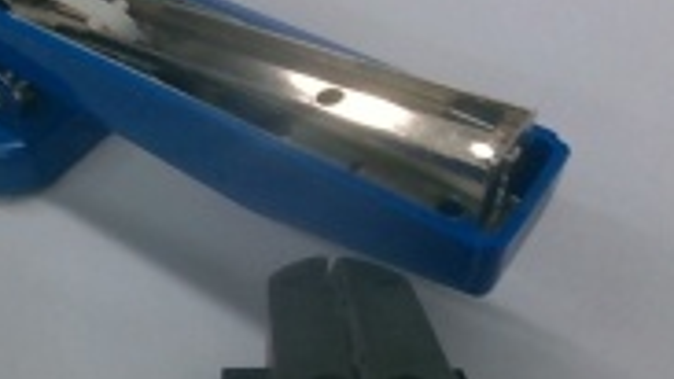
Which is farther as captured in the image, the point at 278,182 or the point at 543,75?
the point at 543,75

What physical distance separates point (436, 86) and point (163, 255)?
0.057 m

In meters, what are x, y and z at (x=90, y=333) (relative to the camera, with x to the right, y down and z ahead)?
(-0.041, 0.024, 0.128)

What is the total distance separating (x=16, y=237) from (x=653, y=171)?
0.399ft

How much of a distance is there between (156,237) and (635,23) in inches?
4.80

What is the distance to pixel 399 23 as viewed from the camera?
18.9 cm

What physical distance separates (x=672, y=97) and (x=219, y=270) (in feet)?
0.341

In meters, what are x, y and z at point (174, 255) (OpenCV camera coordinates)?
(-0.029, 0.012, 0.140)

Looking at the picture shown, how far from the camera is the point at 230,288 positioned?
13.6 cm

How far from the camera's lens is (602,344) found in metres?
0.134

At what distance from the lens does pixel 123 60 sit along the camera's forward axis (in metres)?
0.129

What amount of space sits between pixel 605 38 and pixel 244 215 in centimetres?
9.6

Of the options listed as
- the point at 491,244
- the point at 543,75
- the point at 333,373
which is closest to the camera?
the point at 333,373

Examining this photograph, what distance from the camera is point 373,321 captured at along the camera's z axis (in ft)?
0.300

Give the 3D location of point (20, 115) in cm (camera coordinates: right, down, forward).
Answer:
(-5.8, -1.3, 14.3)

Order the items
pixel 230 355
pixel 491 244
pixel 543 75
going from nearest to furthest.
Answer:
pixel 491 244 → pixel 230 355 → pixel 543 75

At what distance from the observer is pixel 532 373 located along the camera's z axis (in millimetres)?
129

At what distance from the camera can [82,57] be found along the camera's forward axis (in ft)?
0.420

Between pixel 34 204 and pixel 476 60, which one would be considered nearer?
pixel 34 204

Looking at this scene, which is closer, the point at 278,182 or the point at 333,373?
the point at 333,373

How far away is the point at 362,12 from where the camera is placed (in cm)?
19.1

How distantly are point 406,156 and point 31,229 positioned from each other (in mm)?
74

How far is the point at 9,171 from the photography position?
142mm
